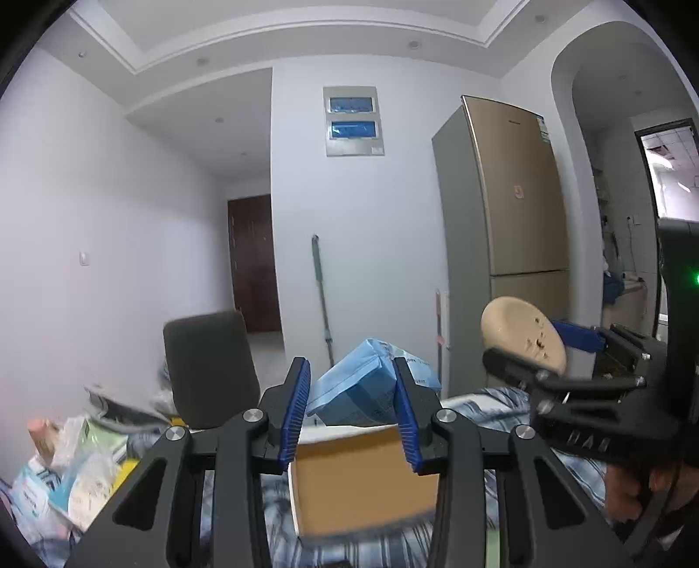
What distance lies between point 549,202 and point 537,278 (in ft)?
1.22

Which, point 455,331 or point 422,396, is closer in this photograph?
point 422,396

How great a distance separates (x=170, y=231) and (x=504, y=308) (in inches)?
112.00

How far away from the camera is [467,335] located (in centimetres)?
126.8

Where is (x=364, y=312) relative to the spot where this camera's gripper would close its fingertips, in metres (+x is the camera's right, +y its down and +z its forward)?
(0.084, 0.061, 1.333)

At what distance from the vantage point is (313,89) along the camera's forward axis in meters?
1.27

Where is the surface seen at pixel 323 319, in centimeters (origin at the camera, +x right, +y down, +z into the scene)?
(-13.9, 13.0, 144.7)

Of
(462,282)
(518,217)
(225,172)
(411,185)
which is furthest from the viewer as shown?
(225,172)

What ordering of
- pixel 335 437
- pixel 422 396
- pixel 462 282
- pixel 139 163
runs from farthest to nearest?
pixel 139 163 → pixel 462 282 → pixel 335 437 → pixel 422 396

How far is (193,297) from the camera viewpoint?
105.42 inches

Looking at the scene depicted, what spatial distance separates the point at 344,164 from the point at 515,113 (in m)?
0.97

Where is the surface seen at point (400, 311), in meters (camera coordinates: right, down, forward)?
(0.287, 0.090, 1.478)

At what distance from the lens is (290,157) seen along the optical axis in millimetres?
1335

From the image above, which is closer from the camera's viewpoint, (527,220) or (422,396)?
(422,396)

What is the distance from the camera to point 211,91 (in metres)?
1.36

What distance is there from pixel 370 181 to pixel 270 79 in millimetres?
1148

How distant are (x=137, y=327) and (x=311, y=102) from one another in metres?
2.04

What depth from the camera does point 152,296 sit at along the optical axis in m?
1.88

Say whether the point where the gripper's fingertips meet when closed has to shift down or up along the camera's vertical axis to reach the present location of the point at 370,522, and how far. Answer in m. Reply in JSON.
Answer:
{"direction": "down", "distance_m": 0.253}

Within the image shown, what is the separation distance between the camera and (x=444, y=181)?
51.49 inches

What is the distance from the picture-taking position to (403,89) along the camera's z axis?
1.31 m

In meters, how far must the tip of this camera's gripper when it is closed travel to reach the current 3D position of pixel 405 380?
0.04

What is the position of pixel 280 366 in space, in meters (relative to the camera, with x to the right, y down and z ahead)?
(-0.773, 0.804, 2.873)

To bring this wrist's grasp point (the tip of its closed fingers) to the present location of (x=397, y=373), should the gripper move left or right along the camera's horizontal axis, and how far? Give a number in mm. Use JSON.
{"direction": "right", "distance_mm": 19}

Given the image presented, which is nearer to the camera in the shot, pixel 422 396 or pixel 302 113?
pixel 422 396

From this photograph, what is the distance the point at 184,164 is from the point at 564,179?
11.368 ft

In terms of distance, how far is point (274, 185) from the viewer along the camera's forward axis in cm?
134.8
